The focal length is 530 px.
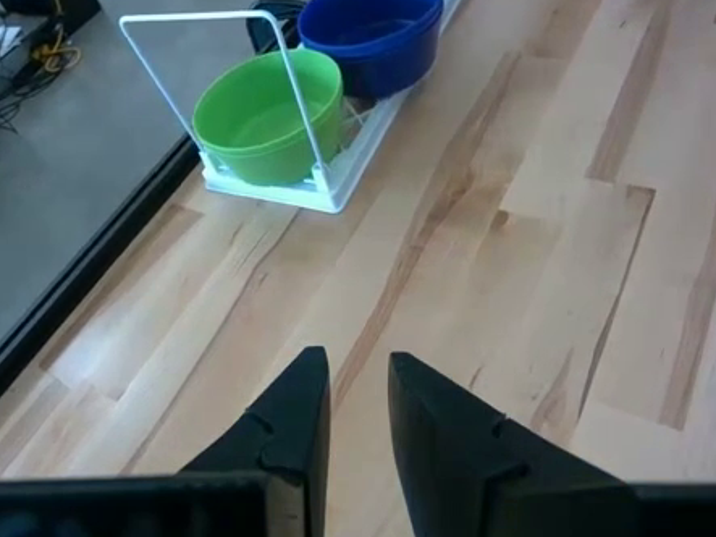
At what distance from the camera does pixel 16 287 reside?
5.653 ft

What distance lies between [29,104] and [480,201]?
2820 mm

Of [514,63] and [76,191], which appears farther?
[76,191]

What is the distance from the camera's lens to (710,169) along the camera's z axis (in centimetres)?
35.2

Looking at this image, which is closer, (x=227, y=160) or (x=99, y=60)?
(x=227, y=160)

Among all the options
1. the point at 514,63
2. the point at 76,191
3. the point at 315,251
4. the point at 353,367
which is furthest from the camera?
the point at 76,191

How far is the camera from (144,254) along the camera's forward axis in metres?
0.420

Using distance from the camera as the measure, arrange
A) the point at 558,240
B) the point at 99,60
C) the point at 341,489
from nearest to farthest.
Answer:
1. the point at 341,489
2. the point at 558,240
3. the point at 99,60

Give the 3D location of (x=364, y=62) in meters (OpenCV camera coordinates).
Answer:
(0.004, -0.161, 0.414)

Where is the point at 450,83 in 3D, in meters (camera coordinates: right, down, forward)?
(0.078, -0.159, 0.462)

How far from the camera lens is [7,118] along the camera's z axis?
96.48 inches

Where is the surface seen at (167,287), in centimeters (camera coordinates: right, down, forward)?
(-14.7, 1.4, 39.2)

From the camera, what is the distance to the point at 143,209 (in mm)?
440

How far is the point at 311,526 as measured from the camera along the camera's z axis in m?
0.070

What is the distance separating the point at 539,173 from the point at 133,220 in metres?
0.324

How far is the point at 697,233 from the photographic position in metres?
0.326

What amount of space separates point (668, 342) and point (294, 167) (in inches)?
10.28

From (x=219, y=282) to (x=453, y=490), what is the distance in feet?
1.099

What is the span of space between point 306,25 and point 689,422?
16.42 inches

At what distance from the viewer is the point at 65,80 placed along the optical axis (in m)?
2.545

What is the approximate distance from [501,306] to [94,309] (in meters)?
0.302

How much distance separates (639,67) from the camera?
0.423 metres

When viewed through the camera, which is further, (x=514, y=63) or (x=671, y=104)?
(x=514, y=63)
